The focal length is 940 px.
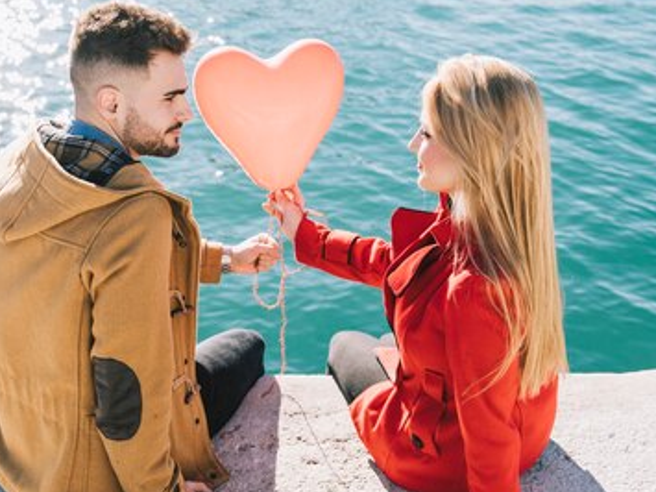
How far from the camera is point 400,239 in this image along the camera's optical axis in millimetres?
3918

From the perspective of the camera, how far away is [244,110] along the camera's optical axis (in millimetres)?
3999

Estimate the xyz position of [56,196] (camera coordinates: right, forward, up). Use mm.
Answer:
(-884, 3004, 159)

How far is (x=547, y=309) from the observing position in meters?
3.49

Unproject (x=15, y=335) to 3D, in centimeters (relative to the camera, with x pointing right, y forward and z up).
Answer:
(-111, 328, -32)

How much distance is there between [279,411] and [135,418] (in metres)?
1.49

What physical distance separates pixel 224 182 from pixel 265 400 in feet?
19.4

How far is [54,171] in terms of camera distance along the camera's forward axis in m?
3.01

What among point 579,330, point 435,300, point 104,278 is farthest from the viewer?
point 579,330

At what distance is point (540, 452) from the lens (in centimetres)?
408

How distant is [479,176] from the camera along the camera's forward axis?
332 cm

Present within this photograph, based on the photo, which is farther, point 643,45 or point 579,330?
point 643,45

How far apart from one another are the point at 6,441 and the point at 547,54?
11.8 metres

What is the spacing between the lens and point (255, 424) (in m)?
4.49

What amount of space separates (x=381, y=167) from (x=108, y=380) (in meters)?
7.87

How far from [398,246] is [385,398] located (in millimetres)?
675

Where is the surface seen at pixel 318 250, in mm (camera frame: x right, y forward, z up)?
(-43, 4287, -20)

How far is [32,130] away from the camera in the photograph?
320 centimetres

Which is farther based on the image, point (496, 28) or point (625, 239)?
point (496, 28)

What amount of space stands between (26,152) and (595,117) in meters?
10.0

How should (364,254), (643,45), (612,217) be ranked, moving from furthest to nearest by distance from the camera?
(643,45), (612,217), (364,254)

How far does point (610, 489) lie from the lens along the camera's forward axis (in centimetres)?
422
